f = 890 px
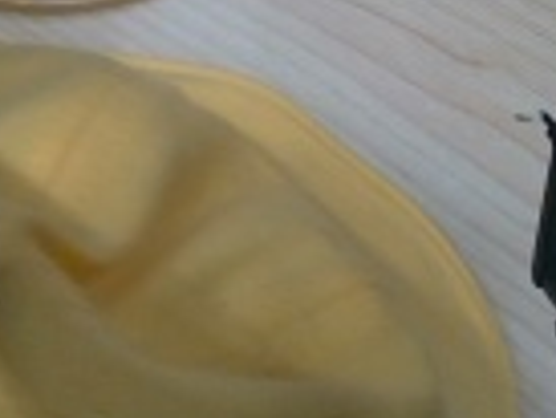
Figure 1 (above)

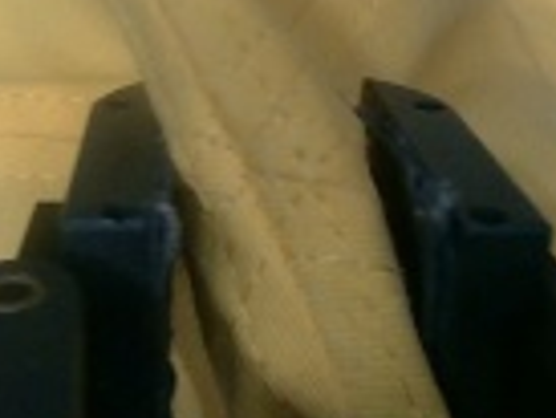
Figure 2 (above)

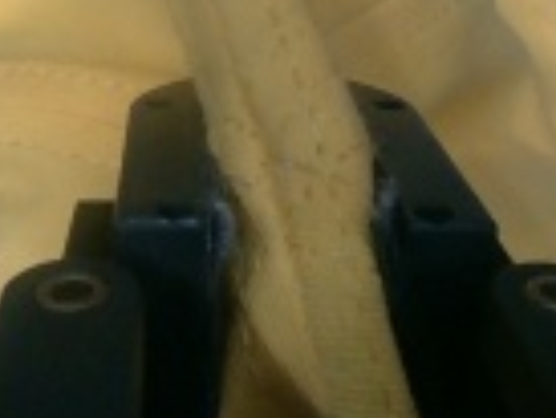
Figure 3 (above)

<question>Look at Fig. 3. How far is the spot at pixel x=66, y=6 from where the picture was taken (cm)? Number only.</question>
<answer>12.3</answer>
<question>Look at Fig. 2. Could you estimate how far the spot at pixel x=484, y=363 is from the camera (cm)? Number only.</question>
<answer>8.5</answer>
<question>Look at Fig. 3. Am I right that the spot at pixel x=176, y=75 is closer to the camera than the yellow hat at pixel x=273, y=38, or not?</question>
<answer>no</answer>
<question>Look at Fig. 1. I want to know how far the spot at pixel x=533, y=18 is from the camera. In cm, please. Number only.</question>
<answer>27.6</answer>
